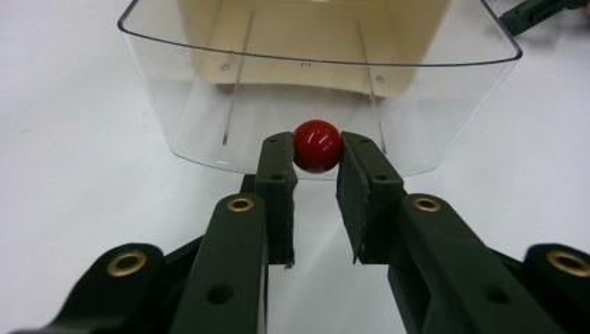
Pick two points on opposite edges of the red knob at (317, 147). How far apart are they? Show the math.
True span ≈ 2.0 cm
Endpoints: (317, 120), (317, 173)
Apparent span = 173 - 120 = 53 px
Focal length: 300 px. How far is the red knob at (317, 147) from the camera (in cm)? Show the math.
Depth = focal length × true span / apparent span = 300 × 2.0 / 53 = 11.3 cm
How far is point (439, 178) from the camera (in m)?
0.170
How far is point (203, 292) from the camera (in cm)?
5.1
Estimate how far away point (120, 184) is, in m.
0.154
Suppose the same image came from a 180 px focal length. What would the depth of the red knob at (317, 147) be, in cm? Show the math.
Depth = focal length × true span / apparent span = 180 × 2.0 / 53 = 6.8 cm
